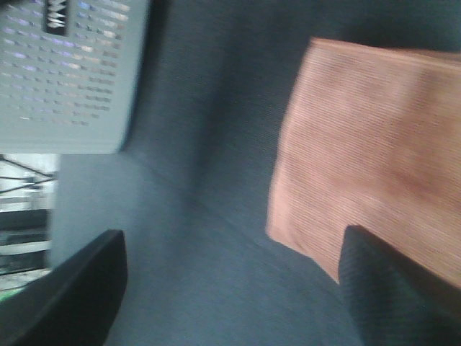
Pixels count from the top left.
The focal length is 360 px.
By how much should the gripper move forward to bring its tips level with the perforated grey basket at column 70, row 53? 9.8 in
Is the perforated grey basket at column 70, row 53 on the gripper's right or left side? left
